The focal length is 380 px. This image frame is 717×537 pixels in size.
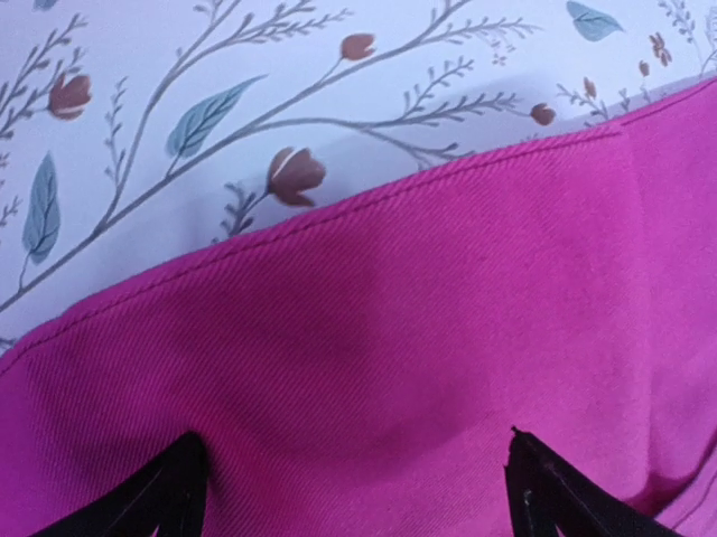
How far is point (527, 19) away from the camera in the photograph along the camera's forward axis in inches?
4.06

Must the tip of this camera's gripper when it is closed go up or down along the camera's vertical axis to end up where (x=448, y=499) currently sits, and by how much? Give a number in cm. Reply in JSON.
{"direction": "down", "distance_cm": 2.4}

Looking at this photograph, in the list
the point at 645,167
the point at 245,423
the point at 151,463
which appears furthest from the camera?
the point at 645,167

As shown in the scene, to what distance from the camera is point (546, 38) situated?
10.5 centimetres

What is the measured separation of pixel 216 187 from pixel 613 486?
18.9cm

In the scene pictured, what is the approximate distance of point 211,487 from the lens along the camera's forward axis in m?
0.091

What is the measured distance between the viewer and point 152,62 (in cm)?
8.6

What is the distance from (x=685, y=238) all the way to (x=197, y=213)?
181 mm

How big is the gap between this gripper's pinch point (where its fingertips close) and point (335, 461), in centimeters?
0.7

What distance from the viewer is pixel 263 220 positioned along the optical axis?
3.74 inches

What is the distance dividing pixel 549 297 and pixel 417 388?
4.8cm

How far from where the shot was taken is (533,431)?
0.108 metres

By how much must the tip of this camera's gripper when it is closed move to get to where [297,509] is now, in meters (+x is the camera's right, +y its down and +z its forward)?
(-0.017, 0.021, 0.002)

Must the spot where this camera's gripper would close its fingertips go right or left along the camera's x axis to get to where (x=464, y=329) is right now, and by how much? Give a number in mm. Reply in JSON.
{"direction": "right", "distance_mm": 29}

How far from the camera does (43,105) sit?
81mm

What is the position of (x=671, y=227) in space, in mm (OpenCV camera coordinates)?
(127, -14, 117)

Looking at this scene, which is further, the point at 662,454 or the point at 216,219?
the point at 662,454

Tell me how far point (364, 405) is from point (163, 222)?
7.2 centimetres

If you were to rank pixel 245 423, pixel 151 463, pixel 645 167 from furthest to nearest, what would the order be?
pixel 645 167, pixel 245 423, pixel 151 463

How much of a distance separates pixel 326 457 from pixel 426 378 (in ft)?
0.115

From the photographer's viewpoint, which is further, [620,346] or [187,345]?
[620,346]

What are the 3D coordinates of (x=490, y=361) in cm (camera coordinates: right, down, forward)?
(3.9, 2.8, 10.2)

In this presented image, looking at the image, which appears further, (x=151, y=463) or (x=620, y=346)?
(x=620, y=346)

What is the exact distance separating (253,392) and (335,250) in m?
0.042

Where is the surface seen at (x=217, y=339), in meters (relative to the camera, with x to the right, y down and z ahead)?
(-0.034, 0.019, 0.089)

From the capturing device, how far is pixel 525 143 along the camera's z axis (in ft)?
0.329

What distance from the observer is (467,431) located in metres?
0.103
